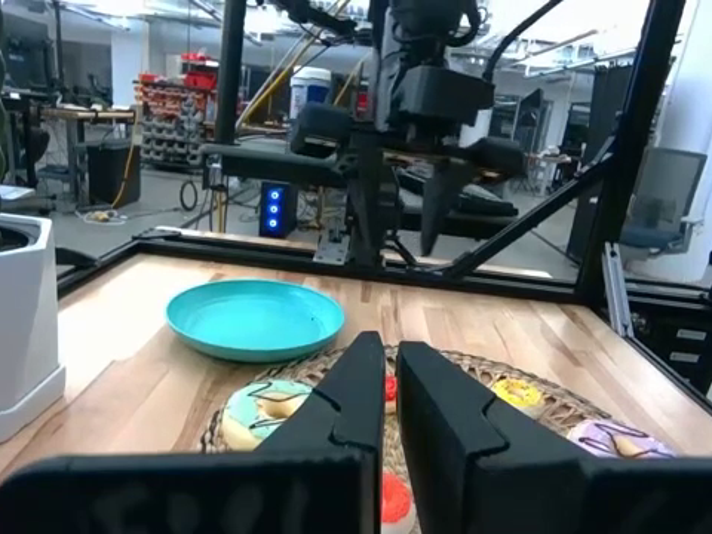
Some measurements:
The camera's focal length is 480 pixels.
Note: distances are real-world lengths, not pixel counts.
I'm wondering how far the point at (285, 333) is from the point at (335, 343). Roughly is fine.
The straight-line distance between the point at (335, 343) and the point at (285, 333) is 5cm.
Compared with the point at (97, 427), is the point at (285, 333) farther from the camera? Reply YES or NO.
YES
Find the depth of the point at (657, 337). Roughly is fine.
The camera sees the point at (657, 337) at a depth of 73cm.
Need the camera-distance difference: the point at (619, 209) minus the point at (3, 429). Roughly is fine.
Subtracting the depth of the point at (3, 429) from that of the point at (619, 209) gives 36cm.
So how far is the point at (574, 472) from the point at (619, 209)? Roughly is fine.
From the point at (574, 472) to the point at (619, 209) it is 70cm.
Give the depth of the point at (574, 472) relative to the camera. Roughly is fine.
The z-distance from the camera to the point at (574, 472) is 4cm.
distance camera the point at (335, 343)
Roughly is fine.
The z-distance from the camera to the point at (335, 343) is 46cm.
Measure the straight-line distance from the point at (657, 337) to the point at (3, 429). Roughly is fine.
The real-world distance between the point at (657, 337) and the point at (3, 429) is approximately 81cm.
